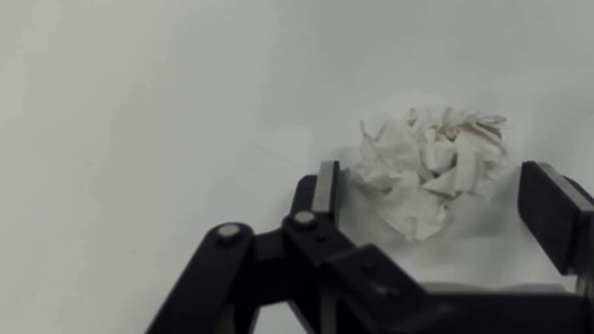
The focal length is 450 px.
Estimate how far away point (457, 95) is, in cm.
16.2
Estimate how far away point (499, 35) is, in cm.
16.1
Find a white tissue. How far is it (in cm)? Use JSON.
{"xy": [432, 155], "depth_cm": 13.1}
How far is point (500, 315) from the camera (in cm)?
8.3
